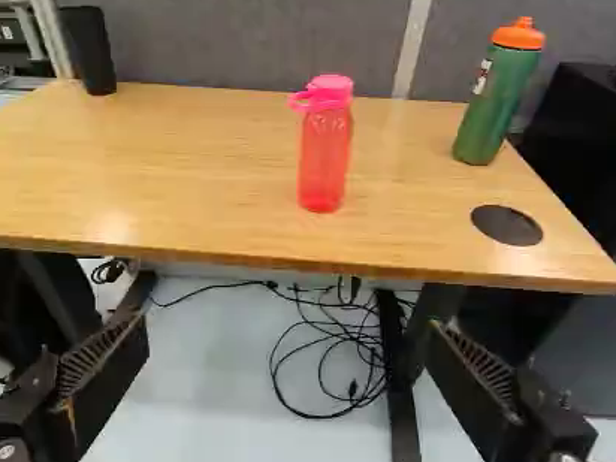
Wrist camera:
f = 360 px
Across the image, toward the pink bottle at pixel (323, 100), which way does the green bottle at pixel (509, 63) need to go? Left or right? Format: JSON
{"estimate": "left"}

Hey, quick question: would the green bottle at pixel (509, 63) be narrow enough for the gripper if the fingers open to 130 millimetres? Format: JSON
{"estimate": true}

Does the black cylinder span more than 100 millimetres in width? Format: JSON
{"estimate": false}

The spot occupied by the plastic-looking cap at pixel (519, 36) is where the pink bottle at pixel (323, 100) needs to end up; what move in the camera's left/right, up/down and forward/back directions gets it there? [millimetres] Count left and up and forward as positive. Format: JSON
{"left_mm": -290, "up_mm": 133, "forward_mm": 93}

